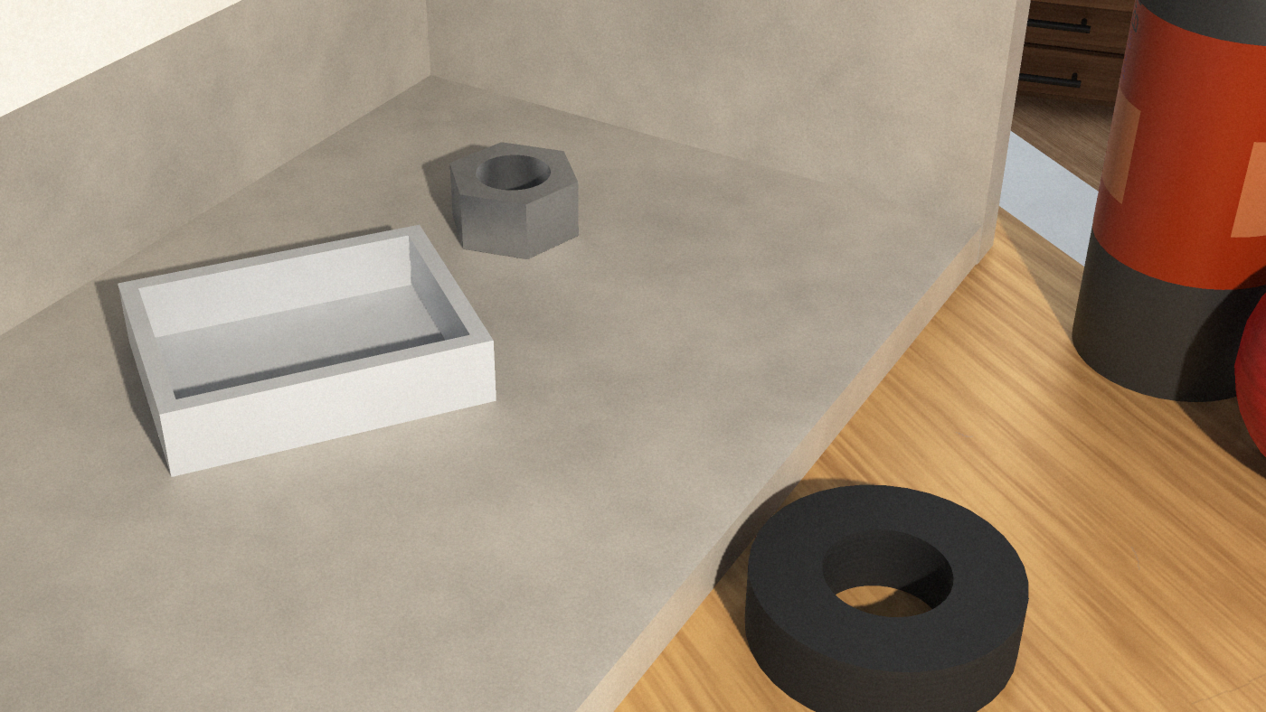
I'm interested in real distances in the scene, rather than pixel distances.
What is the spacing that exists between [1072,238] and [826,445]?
0.162m

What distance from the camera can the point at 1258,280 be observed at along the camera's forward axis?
18.66 inches

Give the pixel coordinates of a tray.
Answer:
[300, 333]

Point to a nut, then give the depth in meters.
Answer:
(515, 211), 0.523 meters

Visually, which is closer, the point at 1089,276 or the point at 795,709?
the point at 795,709

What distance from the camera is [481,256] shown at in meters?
0.534

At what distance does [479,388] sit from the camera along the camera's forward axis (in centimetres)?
46.3

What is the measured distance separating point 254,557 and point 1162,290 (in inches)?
10.50

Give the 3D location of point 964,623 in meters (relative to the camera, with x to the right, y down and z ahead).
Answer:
(0.078, 0.063, 0.389)

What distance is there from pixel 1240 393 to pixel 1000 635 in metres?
0.118

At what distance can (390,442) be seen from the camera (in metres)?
0.451

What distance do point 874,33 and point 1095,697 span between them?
0.238 m

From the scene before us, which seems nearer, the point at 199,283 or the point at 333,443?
the point at 333,443

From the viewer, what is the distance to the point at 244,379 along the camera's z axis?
18.52 inches

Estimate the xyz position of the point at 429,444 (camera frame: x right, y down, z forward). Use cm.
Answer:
(-5.6, 2.4, 45.1)

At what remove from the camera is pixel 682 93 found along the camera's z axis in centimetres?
59.0

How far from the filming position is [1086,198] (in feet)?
1.992

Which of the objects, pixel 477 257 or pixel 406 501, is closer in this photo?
pixel 406 501

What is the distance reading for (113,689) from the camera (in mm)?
374
